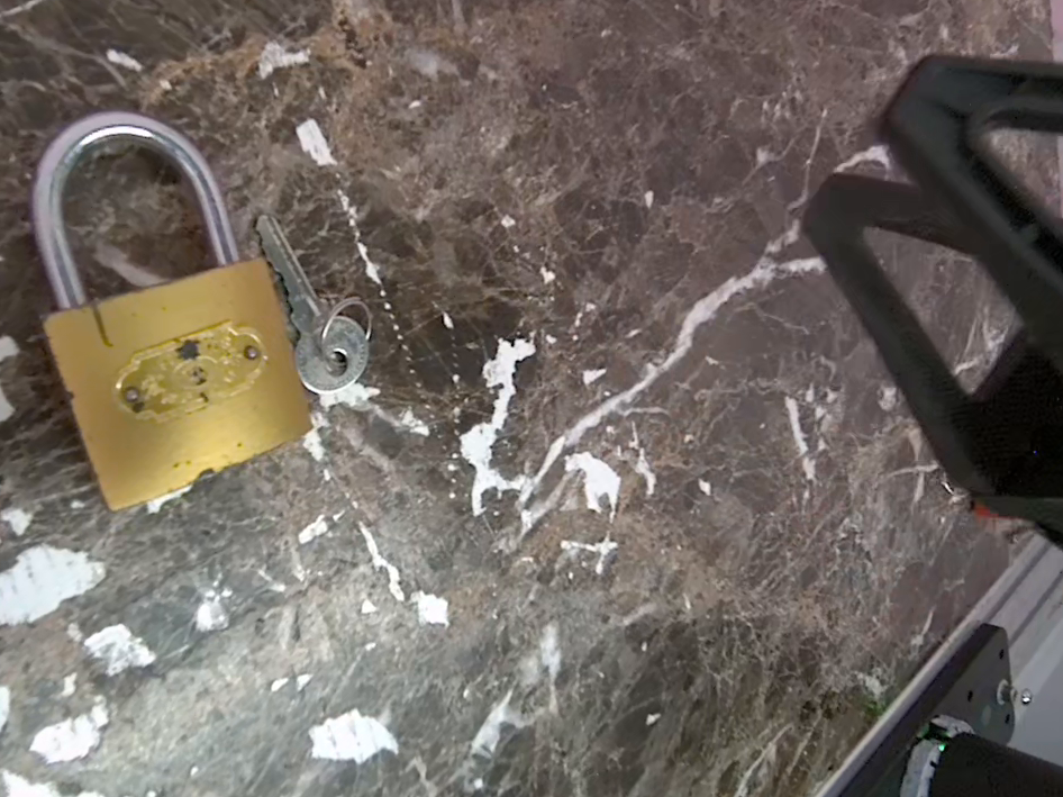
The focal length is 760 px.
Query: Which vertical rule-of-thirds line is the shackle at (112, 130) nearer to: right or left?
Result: Left.
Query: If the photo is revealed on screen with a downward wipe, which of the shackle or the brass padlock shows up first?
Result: The shackle.
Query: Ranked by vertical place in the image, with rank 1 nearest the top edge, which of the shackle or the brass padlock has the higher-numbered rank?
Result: The brass padlock.
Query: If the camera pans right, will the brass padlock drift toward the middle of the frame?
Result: No.
